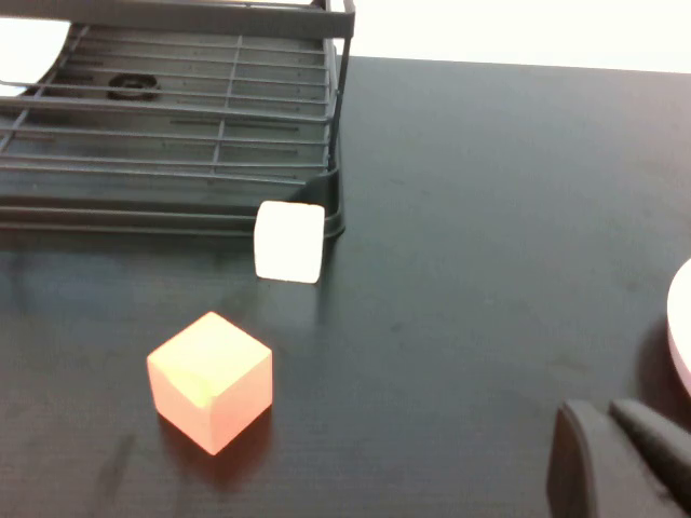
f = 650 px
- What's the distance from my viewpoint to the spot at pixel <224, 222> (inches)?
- approximately 15.2 in
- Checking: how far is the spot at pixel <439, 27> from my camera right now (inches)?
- approximately 25.5 in
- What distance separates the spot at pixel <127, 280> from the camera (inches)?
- approximately 13.7 in
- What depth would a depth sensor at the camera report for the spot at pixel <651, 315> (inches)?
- approximately 14.5 in
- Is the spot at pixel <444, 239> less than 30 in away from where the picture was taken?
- yes
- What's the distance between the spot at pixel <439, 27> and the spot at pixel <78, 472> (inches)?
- approximately 21.1 in
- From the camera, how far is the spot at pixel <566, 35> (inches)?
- approximately 25.9 in
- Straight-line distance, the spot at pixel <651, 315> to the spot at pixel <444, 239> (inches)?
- approximately 4.8 in
